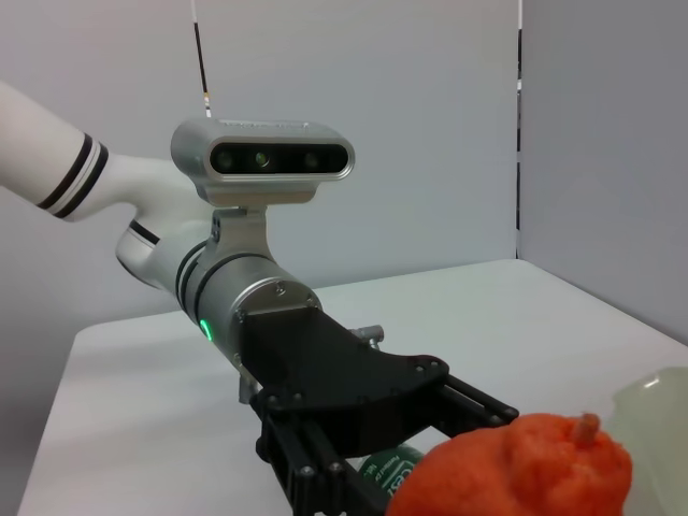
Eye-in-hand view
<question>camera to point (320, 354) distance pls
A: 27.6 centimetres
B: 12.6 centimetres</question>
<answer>A</answer>
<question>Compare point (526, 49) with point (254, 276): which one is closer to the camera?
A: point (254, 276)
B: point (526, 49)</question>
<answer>A</answer>
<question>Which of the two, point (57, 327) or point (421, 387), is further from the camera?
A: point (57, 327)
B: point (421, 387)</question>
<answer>A</answer>
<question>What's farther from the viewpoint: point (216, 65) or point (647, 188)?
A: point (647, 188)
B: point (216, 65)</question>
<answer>B</answer>
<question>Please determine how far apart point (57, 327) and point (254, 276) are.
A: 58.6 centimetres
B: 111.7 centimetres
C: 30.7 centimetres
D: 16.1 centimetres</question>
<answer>A</answer>
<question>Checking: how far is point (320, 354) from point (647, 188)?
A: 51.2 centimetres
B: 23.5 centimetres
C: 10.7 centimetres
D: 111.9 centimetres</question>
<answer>A</answer>
